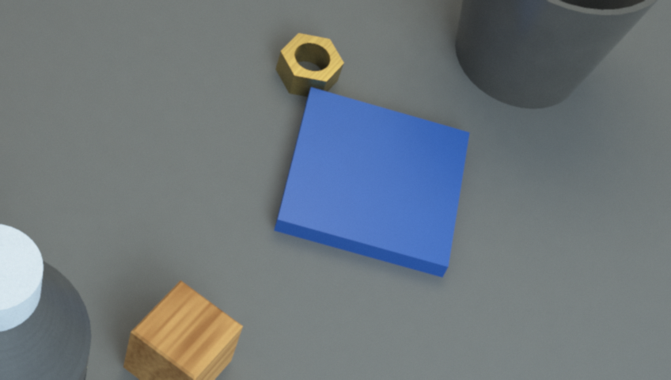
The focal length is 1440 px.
Q1. How far away from the viewer does point (x=568, y=34) sit in centimeters?
A1. 62.8

Q2. Along the viewing direction, how far away is the tile seen at (x=374, y=183) in centimeters?
A2. 63.2

Q3. distance from the nut seen at (x=312, y=54) to the tile seen at (x=374, y=183) in centimeters?
A3. 7.7

Q4. Distance from camera: which is greater, the block seen at (x=182, y=339) or the nut seen at (x=312, y=54)?
A4. nut

Q5. hey which is further back, point (x=403, y=83) or point (x=4, y=275)
A5. point (x=403, y=83)

Q6. Can you tell me whether point (x=562, y=251) or point (x=75, y=348) is closer to the camera?
A6. point (x=75, y=348)

